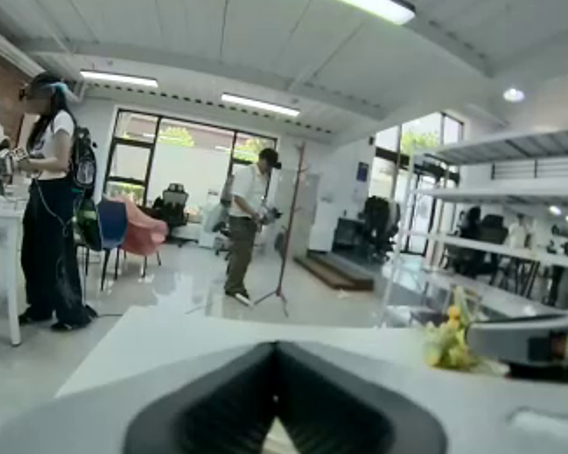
farther of the surface at x=317, y=205 and the surface at x=290, y=70	the surface at x=317, y=205
the surface at x=263, y=21 or the surface at x=387, y=178 in front	the surface at x=263, y=21
line length the surface at x=329, y=205 to the surface at x=263, y=21	3.41 m
camera range to the surface at x=116, y=35	2.44 m
